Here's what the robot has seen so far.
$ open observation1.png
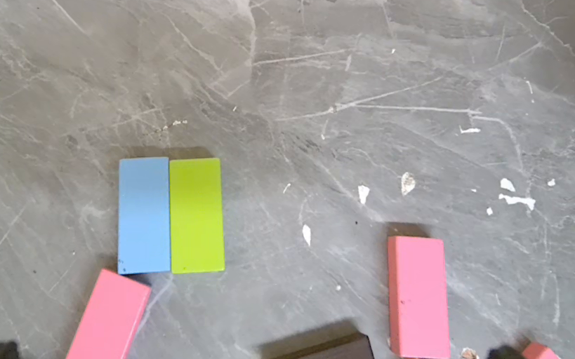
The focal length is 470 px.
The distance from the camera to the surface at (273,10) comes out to 31.6cm.
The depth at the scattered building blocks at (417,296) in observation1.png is 28.8cm.
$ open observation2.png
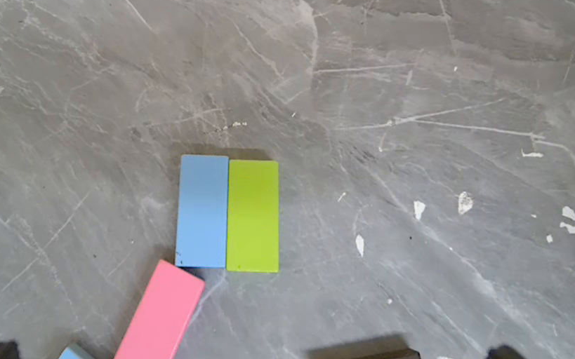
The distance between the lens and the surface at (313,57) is 31.8cm.
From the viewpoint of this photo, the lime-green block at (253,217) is 28.0cm away.
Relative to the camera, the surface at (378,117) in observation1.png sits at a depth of 31.7cm.
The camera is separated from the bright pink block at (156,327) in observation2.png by 26.3cm.
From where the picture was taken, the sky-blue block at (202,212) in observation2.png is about 27.7cm away.
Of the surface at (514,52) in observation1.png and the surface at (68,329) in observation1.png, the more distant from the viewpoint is the surface at (514,52) in observation1.png.
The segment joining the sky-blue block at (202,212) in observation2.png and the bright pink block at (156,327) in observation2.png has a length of 6.2cm.
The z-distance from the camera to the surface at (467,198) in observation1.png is 31.9cm.
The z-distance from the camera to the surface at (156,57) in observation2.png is 30.3cm.
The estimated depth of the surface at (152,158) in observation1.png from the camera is 27.2cm.
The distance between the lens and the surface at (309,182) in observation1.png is 30.2cm.
